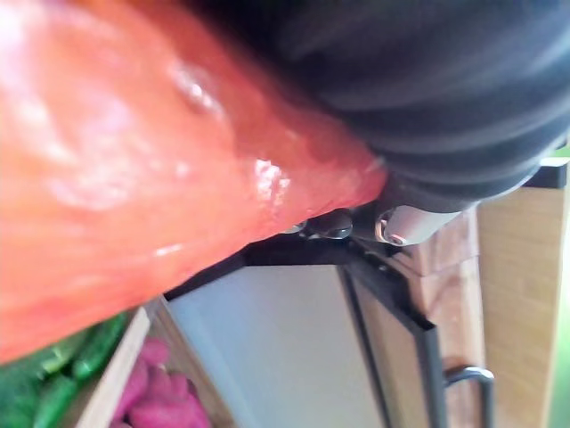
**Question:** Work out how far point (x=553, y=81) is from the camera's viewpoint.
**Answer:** 5.4 centimetres

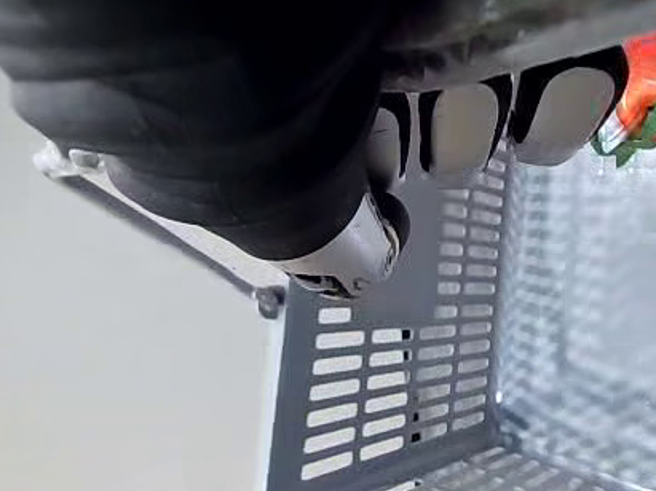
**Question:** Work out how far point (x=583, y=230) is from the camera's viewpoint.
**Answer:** 30.9 centimetres

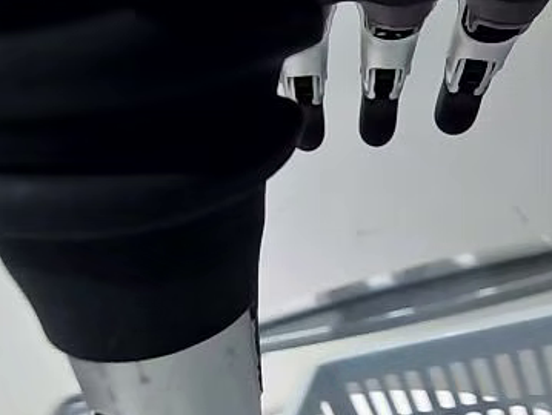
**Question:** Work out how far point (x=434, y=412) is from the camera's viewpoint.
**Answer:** 31.3 centimetres

